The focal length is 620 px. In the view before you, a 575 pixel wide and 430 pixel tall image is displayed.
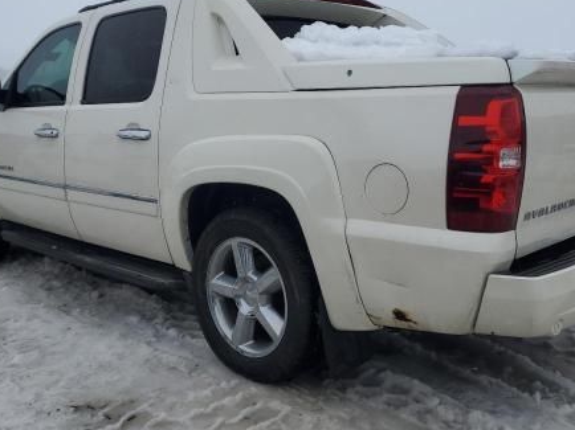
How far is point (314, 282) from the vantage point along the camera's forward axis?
8.74 ft

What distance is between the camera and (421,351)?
327 centimetres

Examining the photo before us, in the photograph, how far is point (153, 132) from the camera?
3118mm

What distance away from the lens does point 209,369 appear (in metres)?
3.14

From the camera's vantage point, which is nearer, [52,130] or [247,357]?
[247,357]

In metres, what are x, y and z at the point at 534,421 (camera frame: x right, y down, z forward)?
(1.03, 0.86, 2.58)

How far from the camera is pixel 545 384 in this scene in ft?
9.45

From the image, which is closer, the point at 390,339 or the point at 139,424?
the point at 139,424

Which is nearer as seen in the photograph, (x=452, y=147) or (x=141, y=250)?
(x=452, y=147)

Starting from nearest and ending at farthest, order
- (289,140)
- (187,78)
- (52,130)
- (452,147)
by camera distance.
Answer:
(452,147), (289,140), (187,78), (52,130)

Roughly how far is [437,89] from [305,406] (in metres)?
1.51

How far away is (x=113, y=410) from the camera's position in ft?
9.15

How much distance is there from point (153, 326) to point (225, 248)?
1068 mm

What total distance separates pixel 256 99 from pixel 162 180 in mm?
721

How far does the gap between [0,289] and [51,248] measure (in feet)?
2.66

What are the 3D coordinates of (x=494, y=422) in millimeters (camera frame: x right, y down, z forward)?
(865, 866, 2582)

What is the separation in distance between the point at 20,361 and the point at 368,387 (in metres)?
1.84

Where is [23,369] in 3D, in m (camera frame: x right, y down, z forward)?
(-1.36, 0.80, 3.23)

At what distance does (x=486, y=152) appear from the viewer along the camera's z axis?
2062mm

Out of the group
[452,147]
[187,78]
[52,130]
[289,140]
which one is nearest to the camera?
[452,147]

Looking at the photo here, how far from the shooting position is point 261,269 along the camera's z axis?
296 cm

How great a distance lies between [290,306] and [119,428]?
0.88 m

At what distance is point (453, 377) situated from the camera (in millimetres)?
2980
